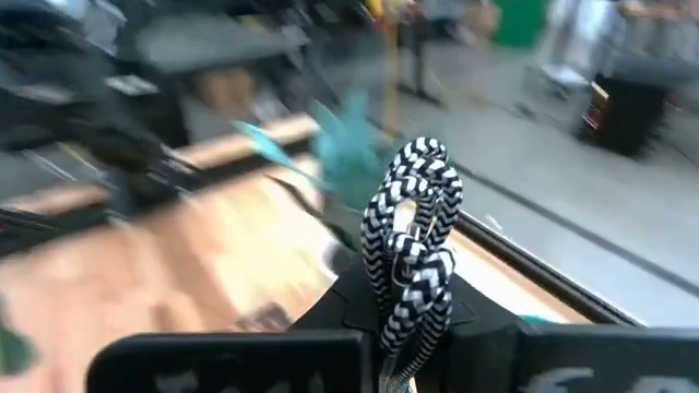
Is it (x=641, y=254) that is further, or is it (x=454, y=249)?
(x=641, y=254)

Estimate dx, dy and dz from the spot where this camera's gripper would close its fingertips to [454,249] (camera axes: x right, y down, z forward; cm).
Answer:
(12.7, 5.7, 38.5)

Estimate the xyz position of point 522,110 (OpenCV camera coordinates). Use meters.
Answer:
(1.428, -0.731, 3.023)

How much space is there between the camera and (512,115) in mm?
2972

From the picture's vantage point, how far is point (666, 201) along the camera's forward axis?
1965 mm

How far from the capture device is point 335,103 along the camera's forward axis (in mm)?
3526

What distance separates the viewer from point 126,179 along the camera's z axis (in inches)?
21.93

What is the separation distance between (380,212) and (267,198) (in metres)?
0.561

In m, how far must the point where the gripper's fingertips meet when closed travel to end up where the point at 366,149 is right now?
0.199

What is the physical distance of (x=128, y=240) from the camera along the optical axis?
53.3 cm

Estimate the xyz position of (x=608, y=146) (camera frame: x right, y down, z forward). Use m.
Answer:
(1.808, -0.351, 2.507)

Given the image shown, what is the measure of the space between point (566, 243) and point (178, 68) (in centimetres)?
178.7

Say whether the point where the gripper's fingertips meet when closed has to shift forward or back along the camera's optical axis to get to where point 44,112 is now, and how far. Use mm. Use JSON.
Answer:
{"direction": "forward", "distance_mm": 201}

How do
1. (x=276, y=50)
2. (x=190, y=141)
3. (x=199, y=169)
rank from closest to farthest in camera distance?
(x=199, y=169)
(x=190, y=141)
(x=276, y=50)

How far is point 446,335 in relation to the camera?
61mm

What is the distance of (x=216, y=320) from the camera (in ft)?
1.349

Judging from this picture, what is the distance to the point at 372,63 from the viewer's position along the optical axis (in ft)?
12.678

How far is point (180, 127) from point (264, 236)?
1.679 ft

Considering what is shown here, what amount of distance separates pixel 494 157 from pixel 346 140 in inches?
89.76

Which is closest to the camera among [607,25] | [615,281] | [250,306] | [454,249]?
[250,306]

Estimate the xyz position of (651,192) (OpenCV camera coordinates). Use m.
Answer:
(1.718, -0.018, 2.036)

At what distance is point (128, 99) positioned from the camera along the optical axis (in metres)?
0.373

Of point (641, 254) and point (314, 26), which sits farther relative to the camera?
point (314, 26)

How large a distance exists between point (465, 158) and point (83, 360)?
2.318 metres

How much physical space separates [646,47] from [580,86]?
23.92 inches

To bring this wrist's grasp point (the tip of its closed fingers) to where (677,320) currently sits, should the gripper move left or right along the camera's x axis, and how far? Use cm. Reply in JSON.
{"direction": "right", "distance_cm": 123.6}

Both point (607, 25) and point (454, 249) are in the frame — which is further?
point (607, 25)
